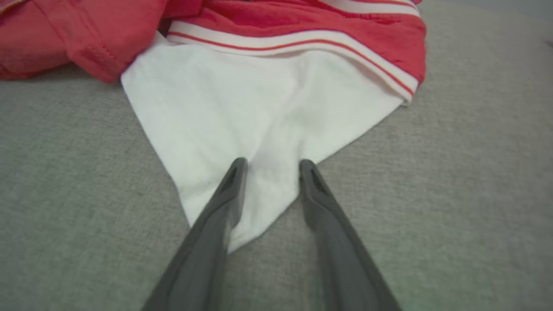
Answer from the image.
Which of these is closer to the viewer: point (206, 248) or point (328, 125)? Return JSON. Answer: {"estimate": "point (206, 248)"}
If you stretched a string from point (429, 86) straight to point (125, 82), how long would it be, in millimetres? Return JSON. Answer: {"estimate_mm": 174}
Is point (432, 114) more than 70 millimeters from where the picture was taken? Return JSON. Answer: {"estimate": true}
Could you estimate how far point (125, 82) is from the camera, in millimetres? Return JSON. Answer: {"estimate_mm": 117}
